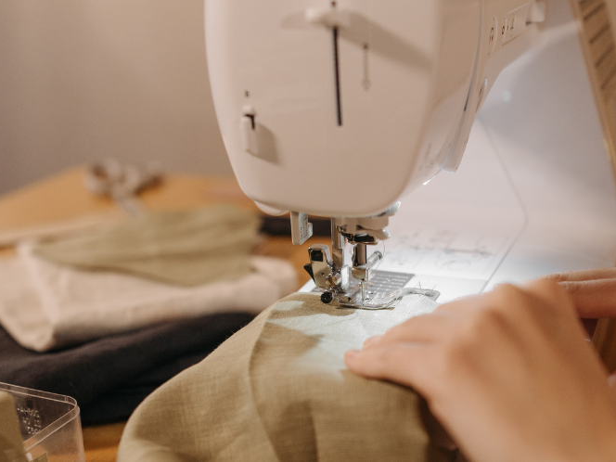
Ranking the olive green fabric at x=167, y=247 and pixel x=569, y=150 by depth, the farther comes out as the olive green fabric at x=167, y=247.
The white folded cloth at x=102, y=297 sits 500mm from the camera.
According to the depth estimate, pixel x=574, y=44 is 443mm from the camera.
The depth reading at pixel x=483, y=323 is 264mm.
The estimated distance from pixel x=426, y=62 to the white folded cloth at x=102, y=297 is 304mm.
